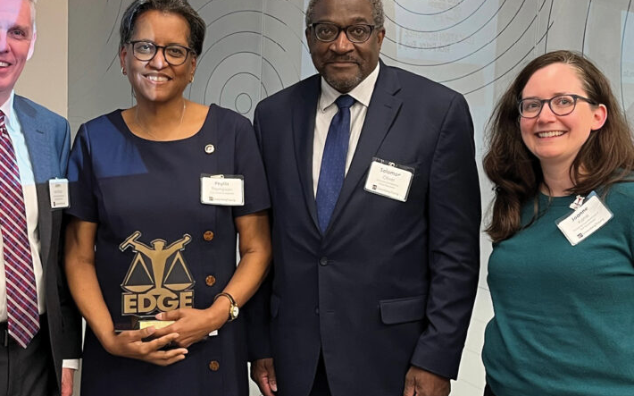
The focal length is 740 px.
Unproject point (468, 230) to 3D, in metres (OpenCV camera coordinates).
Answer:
(0.43, 0.09, 2.11)

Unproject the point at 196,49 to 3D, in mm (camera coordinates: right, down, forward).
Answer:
(-349, -427, 2131)

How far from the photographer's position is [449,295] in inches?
82.3

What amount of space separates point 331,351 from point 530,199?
0.69m

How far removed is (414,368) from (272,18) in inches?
122

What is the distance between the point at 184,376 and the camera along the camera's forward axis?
2.07 m

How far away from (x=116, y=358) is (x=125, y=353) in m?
0.12

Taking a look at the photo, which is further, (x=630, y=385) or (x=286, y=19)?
(x=286, y=19)

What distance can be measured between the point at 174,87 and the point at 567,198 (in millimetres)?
1084

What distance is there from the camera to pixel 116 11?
548cm

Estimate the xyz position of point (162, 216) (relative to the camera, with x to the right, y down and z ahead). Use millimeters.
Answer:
(-433, 52, 2043)

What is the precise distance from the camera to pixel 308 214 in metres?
2.10

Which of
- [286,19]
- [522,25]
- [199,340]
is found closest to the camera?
[199,340]

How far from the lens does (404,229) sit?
2107mm

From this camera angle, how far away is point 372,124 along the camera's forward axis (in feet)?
7.00

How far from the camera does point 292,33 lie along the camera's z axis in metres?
4.62

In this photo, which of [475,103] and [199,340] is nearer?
[199,340]

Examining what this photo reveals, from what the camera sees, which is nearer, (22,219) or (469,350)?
(22,219)

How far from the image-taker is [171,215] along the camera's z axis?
6.71 feet

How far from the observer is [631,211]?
172 cm

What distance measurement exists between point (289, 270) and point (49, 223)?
0.69 meters

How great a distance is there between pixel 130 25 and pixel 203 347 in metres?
0.94

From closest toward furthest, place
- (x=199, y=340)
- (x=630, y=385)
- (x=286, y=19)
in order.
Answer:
(x=630, y=385)
(x=199, y=340)
(x=286, y=19)
